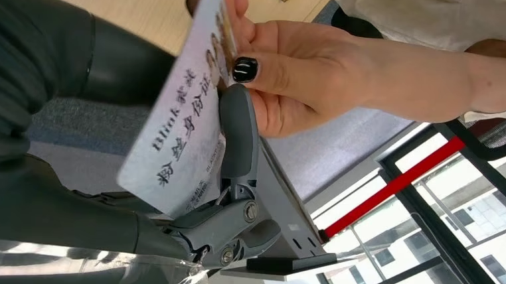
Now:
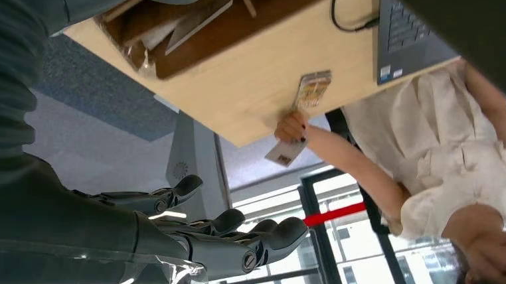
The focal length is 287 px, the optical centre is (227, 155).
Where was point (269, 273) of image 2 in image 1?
[383, 277]
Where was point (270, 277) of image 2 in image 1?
[387, 282]
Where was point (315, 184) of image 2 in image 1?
[397, 163]
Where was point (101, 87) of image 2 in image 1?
[135, 127]
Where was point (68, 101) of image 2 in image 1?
[113, 150]
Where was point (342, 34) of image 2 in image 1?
out of view
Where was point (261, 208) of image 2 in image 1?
[345, 212]
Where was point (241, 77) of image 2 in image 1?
out of view
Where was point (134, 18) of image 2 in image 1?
out of view
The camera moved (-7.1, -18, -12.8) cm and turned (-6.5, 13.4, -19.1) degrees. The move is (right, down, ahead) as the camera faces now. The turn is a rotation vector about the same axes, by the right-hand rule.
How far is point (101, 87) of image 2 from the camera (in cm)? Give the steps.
Same point in image 1: (135, 127)
Lens distortion: small
With the camera's turn undone = (135, 127) rotated by (6.5, -13.4, 19.1) degrees = (74, 44)
Parallax in y = 44 − 87 = -43 px
Pixels from centre = 44 − 155 = -111 px
Depth = (focal length × move down − pixels from centre × move ahead) / parallax = (287 × (-18) − (-111) × (-12.8)) / (-43) = (-5166 − 1420.8) / (-43) = -6586.8 / (-43) = 153.2 cm
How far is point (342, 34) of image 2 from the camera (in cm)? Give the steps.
Same point in image 1: out of view, so can't triangulate
Depth ≈ 42.8 cm
